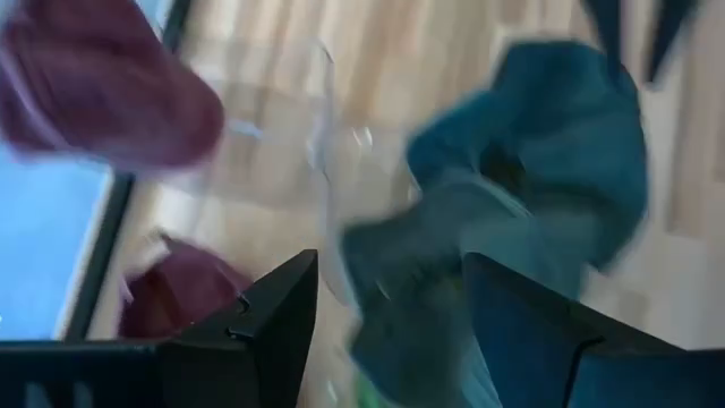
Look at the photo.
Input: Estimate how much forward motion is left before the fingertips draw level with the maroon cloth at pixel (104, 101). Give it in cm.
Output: approx. 24.1 cm
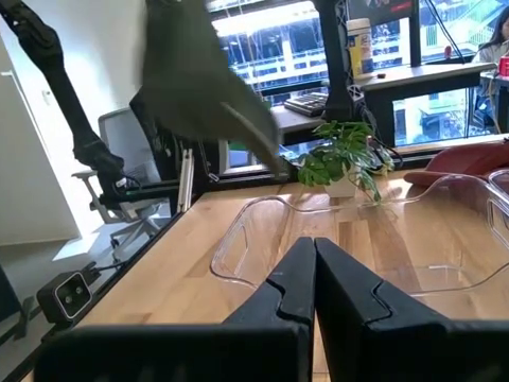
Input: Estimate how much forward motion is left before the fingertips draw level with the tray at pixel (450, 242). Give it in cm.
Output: approx. 30.2 cm
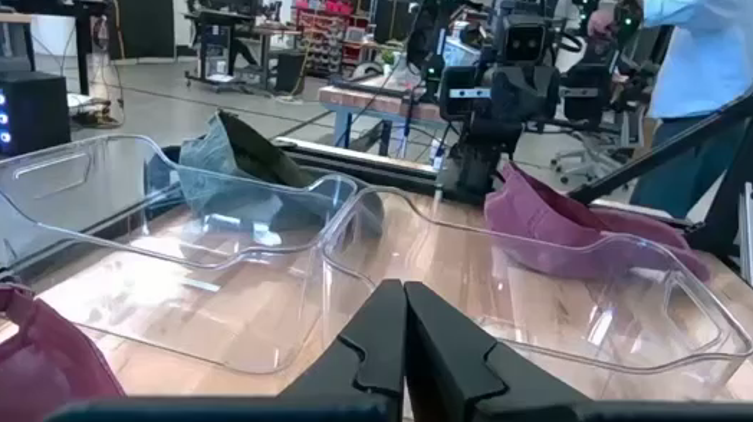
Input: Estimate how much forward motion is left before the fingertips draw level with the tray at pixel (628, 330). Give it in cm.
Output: approx. 28.2 cm
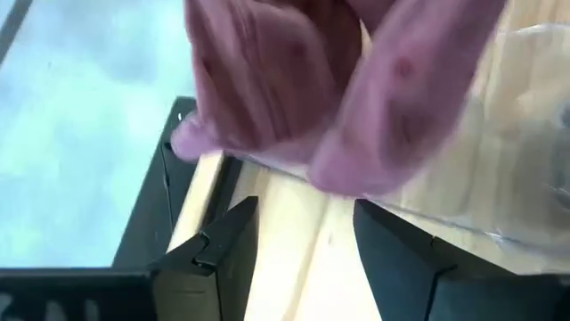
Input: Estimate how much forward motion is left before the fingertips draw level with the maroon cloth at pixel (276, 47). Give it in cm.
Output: approx. 6.5 cm
